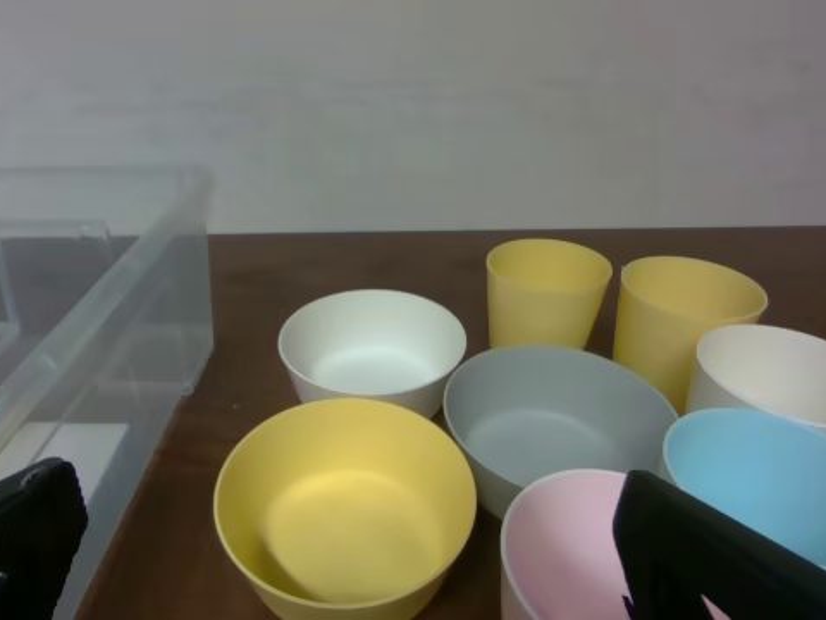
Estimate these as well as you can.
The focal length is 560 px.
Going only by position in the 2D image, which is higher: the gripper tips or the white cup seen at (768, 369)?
The white cup seen at (768, 369) is higher in the 2D image.
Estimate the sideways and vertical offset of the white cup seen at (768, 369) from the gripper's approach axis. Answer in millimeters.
You'd move 221 millimeters right and 77 millimeters down.
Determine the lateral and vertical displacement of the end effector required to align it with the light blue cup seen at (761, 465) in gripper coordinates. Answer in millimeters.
Go 178 millimeters right and 88 millimeters down.
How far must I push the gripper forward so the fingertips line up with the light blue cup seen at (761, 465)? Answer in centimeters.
Approximately 11.5 centimeters.
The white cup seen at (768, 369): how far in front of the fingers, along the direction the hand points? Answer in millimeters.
Looks like 177 millimeters.
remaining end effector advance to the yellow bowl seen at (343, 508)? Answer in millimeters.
About 152 millimeters along the axis.
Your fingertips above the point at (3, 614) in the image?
Yes.
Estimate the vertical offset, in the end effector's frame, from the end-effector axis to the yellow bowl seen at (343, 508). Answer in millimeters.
The gripper should go 148 millimeters down.
